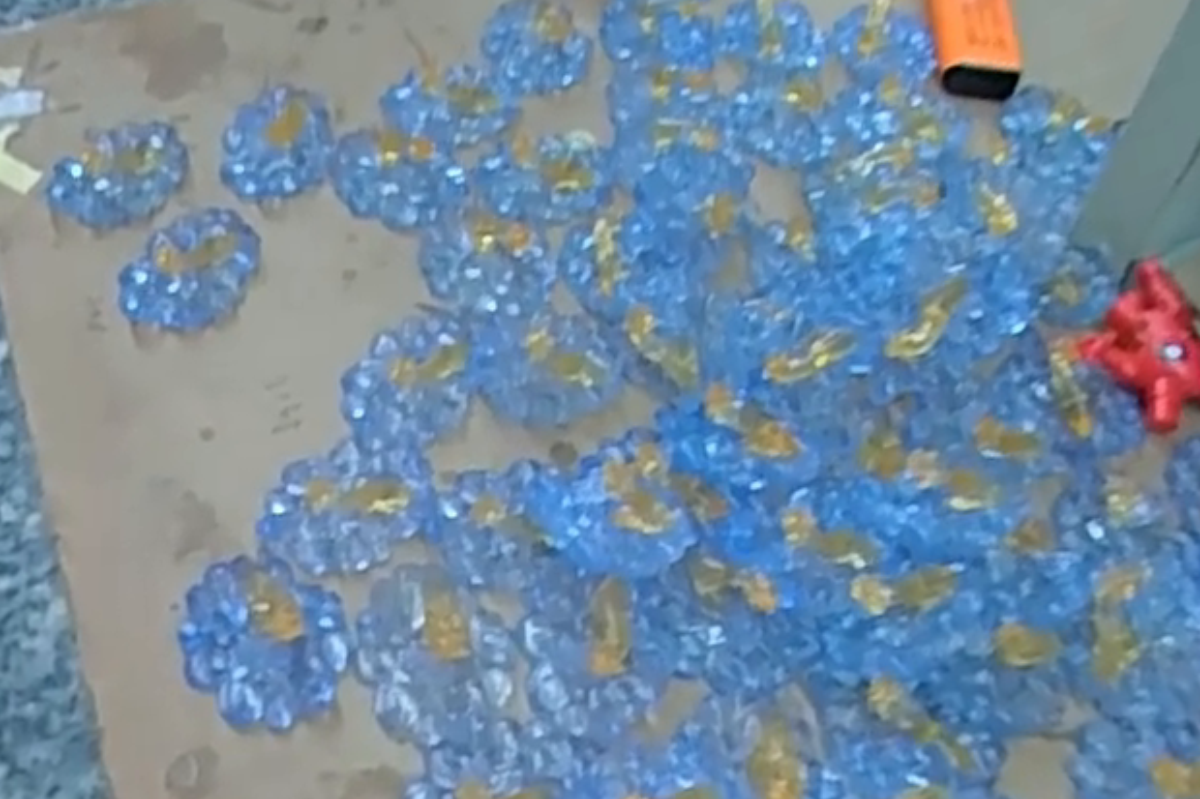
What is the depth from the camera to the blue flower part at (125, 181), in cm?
35.4
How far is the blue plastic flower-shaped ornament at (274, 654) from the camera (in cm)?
27.4
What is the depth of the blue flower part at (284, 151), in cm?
36.4
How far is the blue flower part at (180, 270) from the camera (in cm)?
33.6
